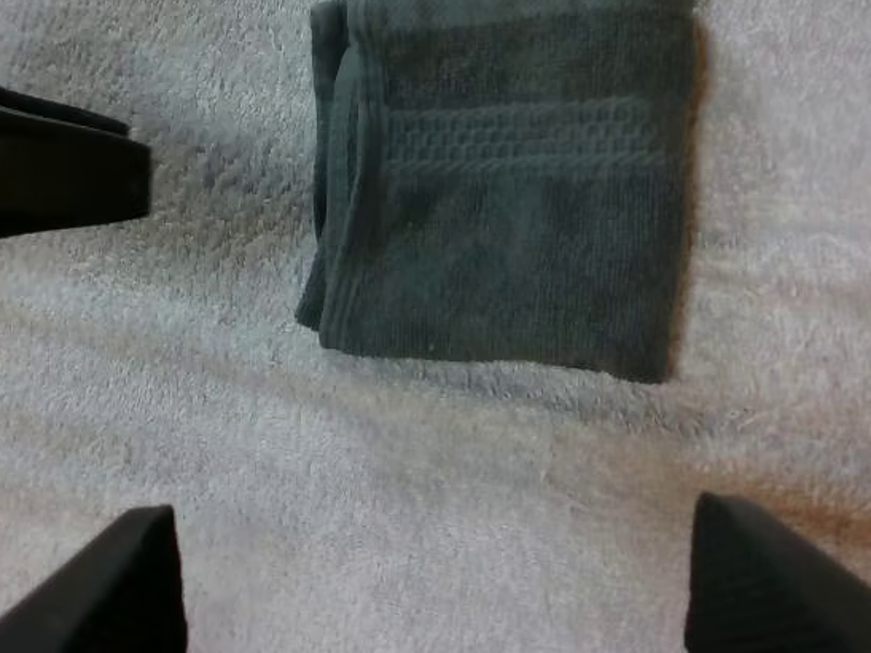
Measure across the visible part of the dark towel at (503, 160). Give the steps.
True size ≈ 14.1 cm
Endpoints: (317, 152), (683, 169)
Apparent size = √((683 − 317)² + (169 − 152)²) = 366 px
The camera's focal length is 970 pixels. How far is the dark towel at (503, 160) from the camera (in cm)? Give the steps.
Distance = focal length × true size / apparent size = 970 × 14.1 / 366 = 37.4 cm
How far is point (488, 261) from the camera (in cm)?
35.7
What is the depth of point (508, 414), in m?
0.368
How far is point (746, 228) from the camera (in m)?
0.346
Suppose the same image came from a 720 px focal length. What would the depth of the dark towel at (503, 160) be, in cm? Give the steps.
Distance = focal length × true size / apparent size = 720 × 14.1 / 366 = 27.7 cm
